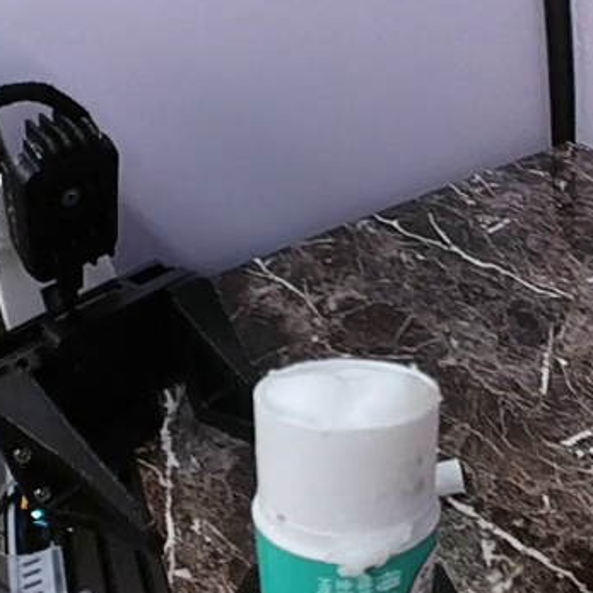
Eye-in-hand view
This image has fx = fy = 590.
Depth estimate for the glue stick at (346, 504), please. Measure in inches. 2 in
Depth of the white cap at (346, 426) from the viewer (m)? 0.06 m
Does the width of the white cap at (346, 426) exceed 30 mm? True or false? false
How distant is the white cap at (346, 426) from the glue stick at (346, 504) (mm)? 9 mm
